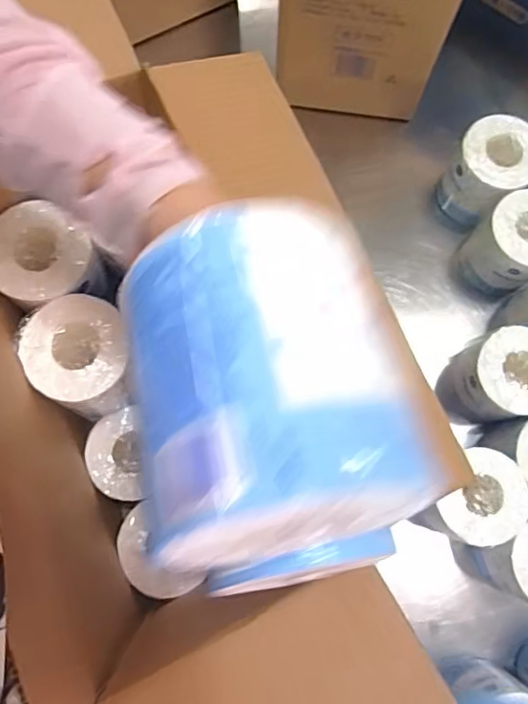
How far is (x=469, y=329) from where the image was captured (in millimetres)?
743

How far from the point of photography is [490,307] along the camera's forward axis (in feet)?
2.46

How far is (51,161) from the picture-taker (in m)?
0.27

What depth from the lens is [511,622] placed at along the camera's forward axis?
64.5 centimetres

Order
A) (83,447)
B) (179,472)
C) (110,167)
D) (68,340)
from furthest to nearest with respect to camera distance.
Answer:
(83,447), (68,340), (110,167), (179,472)

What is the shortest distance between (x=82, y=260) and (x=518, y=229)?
493 mm

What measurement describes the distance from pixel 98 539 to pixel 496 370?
459mm

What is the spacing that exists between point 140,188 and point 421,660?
315 millimetres

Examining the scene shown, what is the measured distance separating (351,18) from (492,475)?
544mm

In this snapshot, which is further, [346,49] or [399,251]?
[399,251]

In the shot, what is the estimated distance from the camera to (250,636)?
1.110 feet

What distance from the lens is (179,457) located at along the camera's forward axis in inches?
6.34

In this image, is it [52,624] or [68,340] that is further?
[68,340]

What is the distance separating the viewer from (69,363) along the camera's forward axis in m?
0.48

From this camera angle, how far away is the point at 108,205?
0.880 ft

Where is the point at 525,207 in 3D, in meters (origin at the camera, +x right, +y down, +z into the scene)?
(0.310, -0.171, 0.651)

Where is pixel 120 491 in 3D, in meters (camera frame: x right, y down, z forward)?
(-0.150, 0.146, 0.562)

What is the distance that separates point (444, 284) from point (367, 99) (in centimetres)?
28.0

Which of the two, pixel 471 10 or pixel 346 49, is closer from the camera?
pixel 346 49

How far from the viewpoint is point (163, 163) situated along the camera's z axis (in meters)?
0.26

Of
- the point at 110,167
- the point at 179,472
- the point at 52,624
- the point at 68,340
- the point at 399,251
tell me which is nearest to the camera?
the point at 179,472

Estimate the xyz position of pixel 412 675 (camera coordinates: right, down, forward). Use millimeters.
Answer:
(89, 193, 328)

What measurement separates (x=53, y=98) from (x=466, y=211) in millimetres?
630
